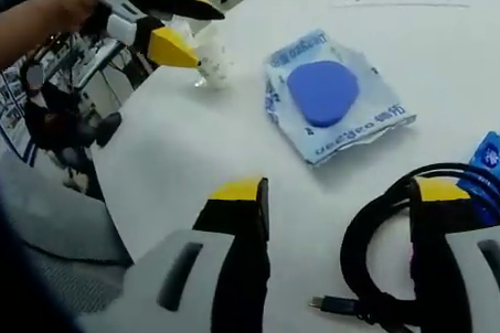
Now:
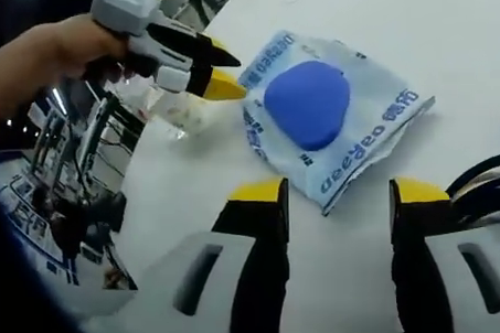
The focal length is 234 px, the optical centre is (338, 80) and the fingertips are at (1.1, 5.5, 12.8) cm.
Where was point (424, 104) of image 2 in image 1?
[407, 118]
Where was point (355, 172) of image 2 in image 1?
[343, 146]
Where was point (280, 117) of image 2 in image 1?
[297, 95]
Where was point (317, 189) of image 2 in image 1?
[312, 152]
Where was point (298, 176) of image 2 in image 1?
[299, 141]
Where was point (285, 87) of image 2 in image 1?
[307, 74]
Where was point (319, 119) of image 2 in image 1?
[327, 106]
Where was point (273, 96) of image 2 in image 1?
[295, 78]
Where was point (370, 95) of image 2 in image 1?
[371, 101]
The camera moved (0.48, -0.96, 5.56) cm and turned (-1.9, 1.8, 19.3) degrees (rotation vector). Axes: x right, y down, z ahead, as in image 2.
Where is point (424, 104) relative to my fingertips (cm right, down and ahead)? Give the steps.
In image 1: (407, 118)
Lens distortion: small
Without the rotation = (407, 118) rotated by (1.9, -1.8, -19.3) degrees = (406, 87)
Disparity in x = 406 - 424 = -18 px
Pixels from centre = 406 - 338 = 68 px
Depth = (focal length * move right - pixels from centre * move ahead) / disparity = (234 * 0.48 - 68 * 5.56) / (-18) = (112.32 - 378.08) / (-18) = -265.76 / (-18) = 14.8 cm
Right of the camera ~ 5.7 cm
Down from the camera ~ 1.5 cm
From the fingertips = (right, down, depth) - fingertips = (5.7, 1.5, 14.8) - (1.1, 5.5, 12.8) = (4.6, -4.0, 2.0) cm
Between the fingers? no
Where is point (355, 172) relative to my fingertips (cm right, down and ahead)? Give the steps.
In image 1: (343, 146)
Lens distortion: too large to triangulate
Estimated depth ~ 13.0 cm
Right of the camera ~ 1.0 cm
Down from the camera ~ 5.4 cm
From the fingertips = (right, down, depth) - fingertips = (1.0, 5.4, 13.0) - (1.1, 5.5, 12.8) = (-0.1, -0.1, 0.2) cm
Between the fingers? yes
